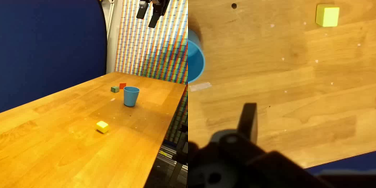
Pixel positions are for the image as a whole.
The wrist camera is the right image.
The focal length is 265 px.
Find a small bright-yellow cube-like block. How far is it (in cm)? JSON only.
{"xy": [331, 16], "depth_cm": 49.2}
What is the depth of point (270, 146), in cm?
64.2
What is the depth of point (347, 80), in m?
0.593
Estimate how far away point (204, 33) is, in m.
0.474
